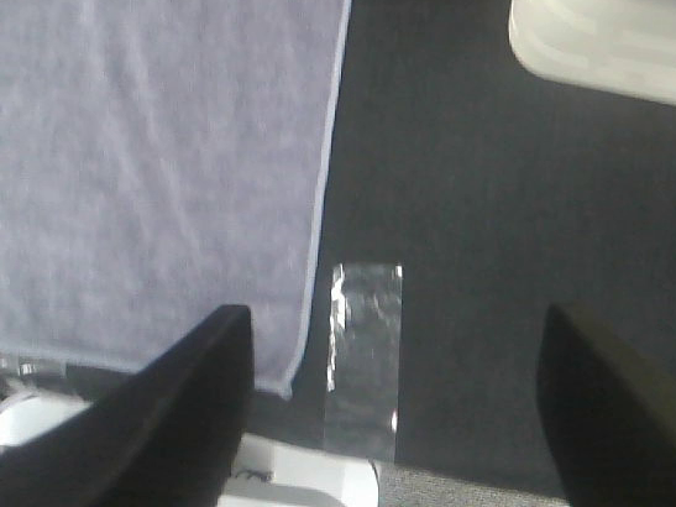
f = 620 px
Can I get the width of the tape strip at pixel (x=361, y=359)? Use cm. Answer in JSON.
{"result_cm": 4.4}
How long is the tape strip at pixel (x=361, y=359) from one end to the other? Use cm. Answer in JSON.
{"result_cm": 11.6}
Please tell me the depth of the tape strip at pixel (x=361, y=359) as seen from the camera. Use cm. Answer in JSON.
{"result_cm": 38.8}
